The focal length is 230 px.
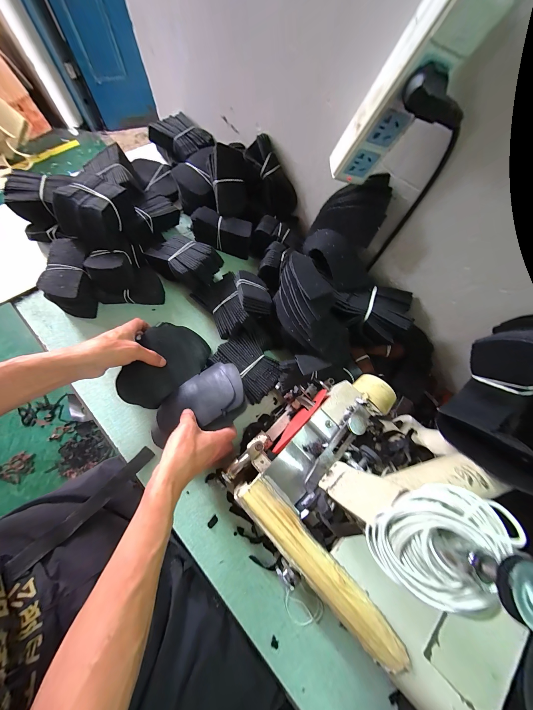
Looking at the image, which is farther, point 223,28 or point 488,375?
point 223,28

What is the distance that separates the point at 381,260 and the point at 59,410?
1367 mm

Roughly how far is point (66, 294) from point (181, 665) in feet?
1.879

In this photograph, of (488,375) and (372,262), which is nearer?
(488,375)

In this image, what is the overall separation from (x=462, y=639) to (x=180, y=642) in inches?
14.03

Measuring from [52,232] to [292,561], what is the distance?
68.5cm

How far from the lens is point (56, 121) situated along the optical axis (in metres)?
1.385

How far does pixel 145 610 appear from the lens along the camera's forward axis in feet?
0.734

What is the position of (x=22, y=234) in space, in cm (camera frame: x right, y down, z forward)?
(-50.7, -25.2, 49.4)

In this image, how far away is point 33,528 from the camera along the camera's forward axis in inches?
11.63

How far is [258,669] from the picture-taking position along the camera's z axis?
35.1 centimetres

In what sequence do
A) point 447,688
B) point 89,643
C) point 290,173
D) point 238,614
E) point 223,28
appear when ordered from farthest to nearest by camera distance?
point 223,28, point 290,173, point 238,614, point 447,688, point 89,643

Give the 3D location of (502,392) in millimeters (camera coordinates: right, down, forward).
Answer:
(295, 47, 290)

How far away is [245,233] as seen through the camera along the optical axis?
1.552 ft

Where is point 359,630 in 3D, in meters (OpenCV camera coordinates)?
(0.103, 0.303, 0.253)

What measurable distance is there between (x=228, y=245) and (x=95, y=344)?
0.337 m

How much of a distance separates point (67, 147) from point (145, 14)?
143.6 centimetres

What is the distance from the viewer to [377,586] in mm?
268

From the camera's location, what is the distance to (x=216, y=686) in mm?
321

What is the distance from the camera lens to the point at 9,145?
125.2 cm

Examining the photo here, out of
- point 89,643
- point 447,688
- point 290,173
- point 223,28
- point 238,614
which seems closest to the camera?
point 89,643

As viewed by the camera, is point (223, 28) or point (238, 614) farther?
point (223, 28)

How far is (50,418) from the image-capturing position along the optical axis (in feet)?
3.410
